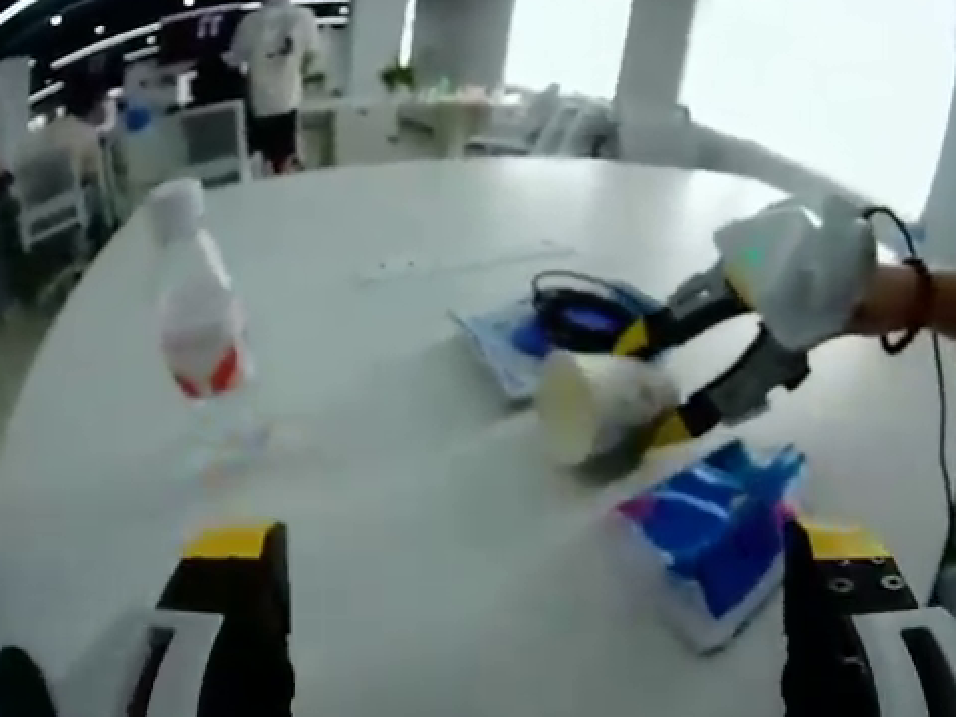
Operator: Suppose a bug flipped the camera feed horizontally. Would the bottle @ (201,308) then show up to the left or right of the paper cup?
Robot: right
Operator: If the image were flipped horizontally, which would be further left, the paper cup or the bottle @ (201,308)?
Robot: the paper cup
